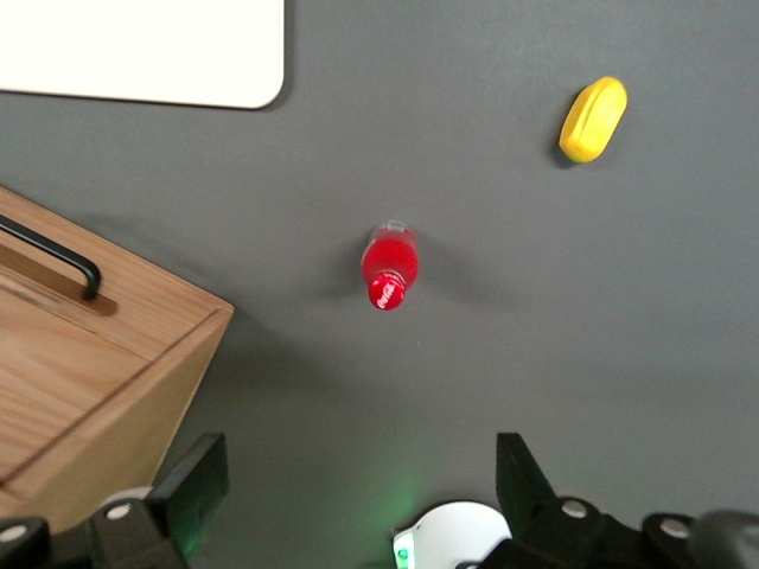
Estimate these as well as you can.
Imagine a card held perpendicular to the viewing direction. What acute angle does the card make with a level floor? approx. 17 degrees
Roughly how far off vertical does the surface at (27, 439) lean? approx. 1 degree
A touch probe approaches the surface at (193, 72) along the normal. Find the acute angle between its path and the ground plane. approx. 88 degrees
